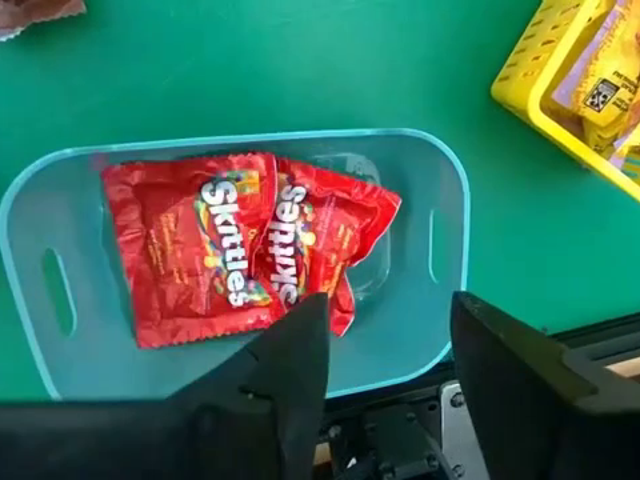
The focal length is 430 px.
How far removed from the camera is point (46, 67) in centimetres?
17.6

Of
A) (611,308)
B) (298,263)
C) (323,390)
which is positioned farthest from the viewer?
(611,308)

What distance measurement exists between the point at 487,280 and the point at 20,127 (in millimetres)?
235

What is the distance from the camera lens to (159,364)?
0.197 m

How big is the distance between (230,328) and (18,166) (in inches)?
4.32

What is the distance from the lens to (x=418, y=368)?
179mm

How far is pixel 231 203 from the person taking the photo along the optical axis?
7.14 inches

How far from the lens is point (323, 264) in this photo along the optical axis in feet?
0.626

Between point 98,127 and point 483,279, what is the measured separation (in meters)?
0.206

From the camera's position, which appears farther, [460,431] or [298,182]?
[460,431]

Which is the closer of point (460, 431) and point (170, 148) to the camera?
point (170, 148)

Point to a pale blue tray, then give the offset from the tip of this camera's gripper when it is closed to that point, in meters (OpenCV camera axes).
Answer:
[36, 200], offset (-0.109, -0.031, 0.036)

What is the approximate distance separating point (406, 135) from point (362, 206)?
0.141ft

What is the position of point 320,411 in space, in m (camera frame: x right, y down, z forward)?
(0.000, 0.035, 0.087)

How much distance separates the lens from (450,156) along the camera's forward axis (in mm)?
150

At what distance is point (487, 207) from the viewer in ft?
0.747

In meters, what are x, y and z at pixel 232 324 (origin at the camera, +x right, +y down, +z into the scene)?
(-0.039, 0.038, 0.199)

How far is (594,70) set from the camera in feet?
0.579
